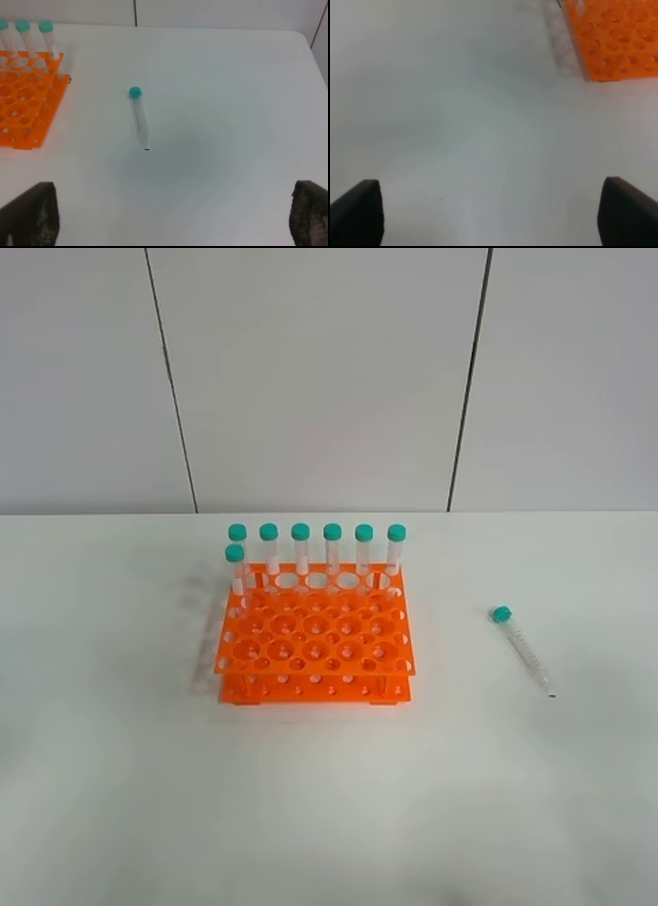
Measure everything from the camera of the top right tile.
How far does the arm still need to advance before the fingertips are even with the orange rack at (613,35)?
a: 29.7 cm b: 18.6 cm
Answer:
a
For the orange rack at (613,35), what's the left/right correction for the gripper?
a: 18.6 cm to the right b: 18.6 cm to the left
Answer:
a
